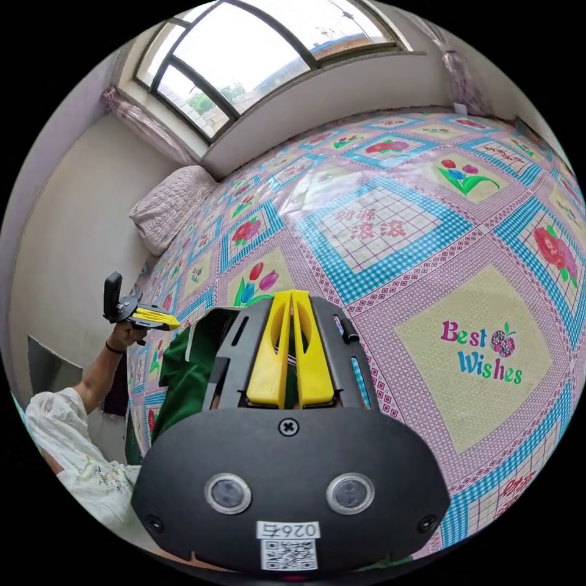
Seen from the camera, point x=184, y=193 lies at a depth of 174 centimeters.
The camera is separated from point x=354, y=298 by 27 centimeters.
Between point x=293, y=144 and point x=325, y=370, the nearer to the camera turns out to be point x=325, y=370.
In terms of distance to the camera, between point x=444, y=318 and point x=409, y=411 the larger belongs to point x=444, y=318.
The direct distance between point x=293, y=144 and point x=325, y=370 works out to 162 centimeters.
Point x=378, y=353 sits 21 centimeters from the camera.
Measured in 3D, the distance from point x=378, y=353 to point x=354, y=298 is 10 centimeters.
